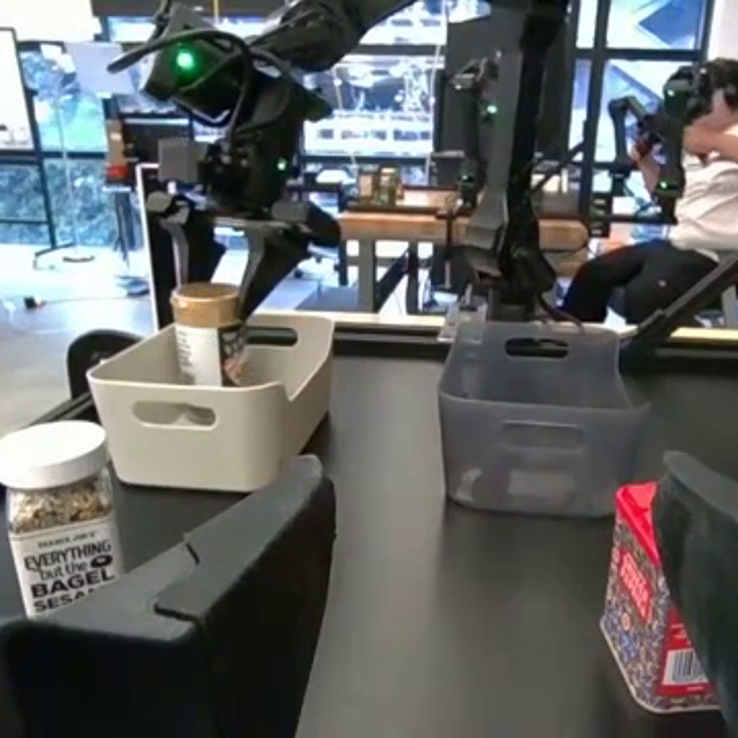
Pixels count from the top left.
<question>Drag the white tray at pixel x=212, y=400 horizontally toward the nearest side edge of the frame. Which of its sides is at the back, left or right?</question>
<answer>right</answer>
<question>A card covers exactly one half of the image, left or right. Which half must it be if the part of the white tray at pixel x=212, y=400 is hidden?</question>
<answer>left</answer>
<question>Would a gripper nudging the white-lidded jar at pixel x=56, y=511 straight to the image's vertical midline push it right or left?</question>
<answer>right</answer>
